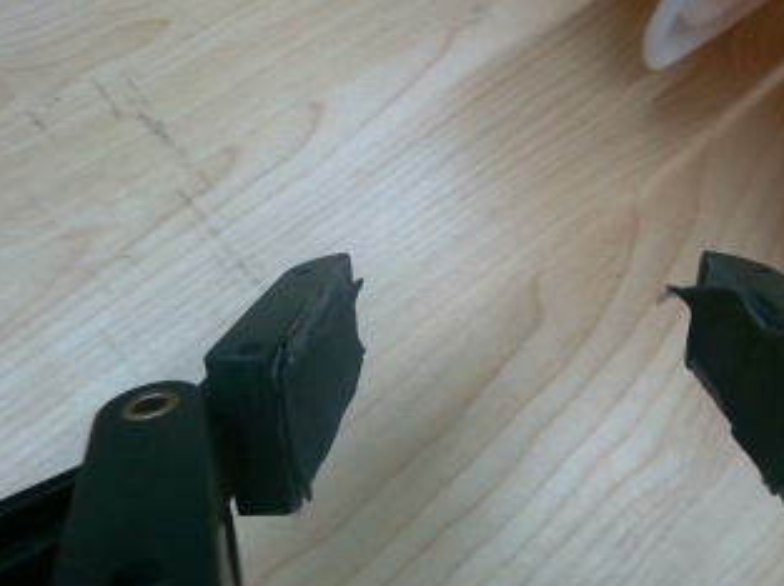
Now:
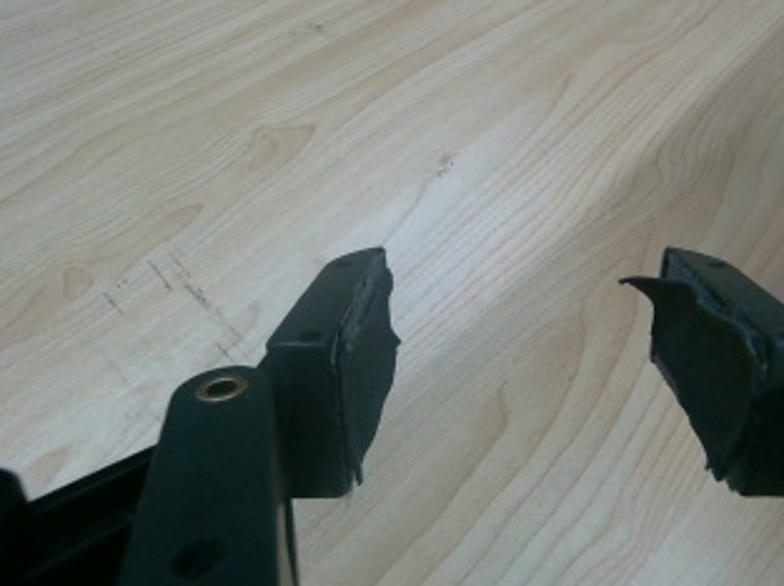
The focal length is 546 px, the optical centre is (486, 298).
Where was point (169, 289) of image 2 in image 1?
[118, 116]
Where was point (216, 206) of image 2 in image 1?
[187, 25]
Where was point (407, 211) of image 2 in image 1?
[429, 61]
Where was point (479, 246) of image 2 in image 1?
[516, 113]
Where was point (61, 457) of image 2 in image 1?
out of view
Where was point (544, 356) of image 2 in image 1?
[589, 248]
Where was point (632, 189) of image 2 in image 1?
[697, 71]
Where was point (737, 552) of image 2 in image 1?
out of view
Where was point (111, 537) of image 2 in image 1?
on the gripper
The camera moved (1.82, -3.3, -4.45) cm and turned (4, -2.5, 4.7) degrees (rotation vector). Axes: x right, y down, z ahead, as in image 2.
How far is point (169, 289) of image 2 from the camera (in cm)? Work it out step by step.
Match in image 1: (118, 116)
Lens distortion: small
With the camera's turn undone = (118, 116) rotated by (-4, 2.5, -4.7) degrees = (147, 190)
Parallax in y = 190 - 289 = -99 px
Pixels from centre = 190 - 298 = -108 px
Depth = (focal length * move down - pixels from centre * move ahead) / parallax = (546 * (-3.3) - (-108) * (-4.45)) / (-99) = (-1801.8 - 480.6) / (-99) = -2282.4 / (-99) = 23.1 cm
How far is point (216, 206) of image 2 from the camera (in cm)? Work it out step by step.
Match in image 1: (187, 25)
Lens distortion: small
With the camera's turn undone = (187, 25) rotated by (-4, 2.5, -4.7) degrees = (207, 99)
Parallax in y = 99 - 206 = -107 px
Pixels from centre = 99 - 298 = -199 px
Depth = (focal length * move down - pixels from centre * move ahead) / parallax = (546 * (-3.3) - (-199) * (-4.45)) / (-107) = (-1801.8 - 885.55) / (-107) = -2687.35 / (-107) = 25.1 cm
